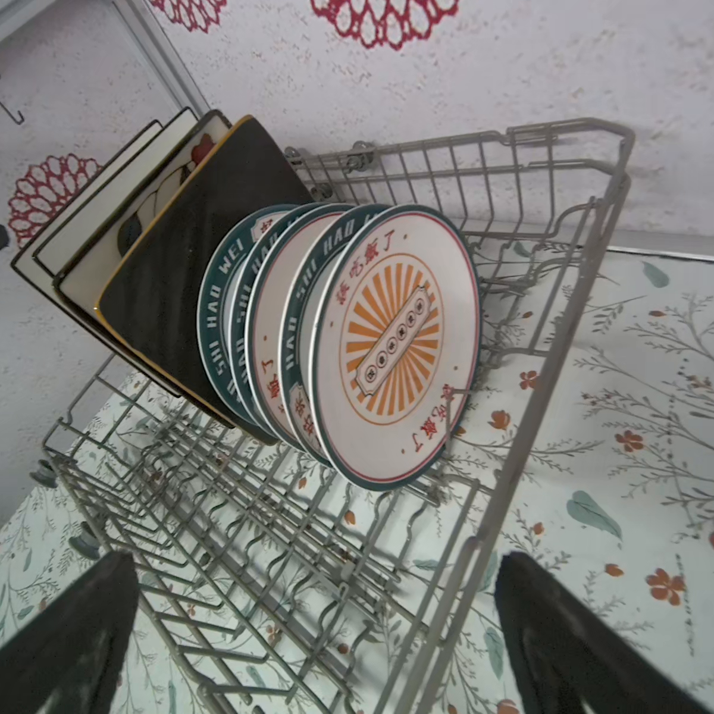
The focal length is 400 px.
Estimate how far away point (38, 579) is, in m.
0.451
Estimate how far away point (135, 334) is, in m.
0.290
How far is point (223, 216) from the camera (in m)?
0.324
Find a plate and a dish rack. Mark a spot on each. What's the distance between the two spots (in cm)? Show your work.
Plate: at (395, 348), depth: about 27.7 cm
Dish rack: at (296, 606), depth: about 30.6 cm
Difference across the image: about 19.8 cm
Depth difference = 30.6 - 27.7 = 2.9 cm
Straight-line distance = sqrt(difference across the image^2 + depth difference^2) = sqrt(19.8^2 + 2.9^2) = 20.0 cm
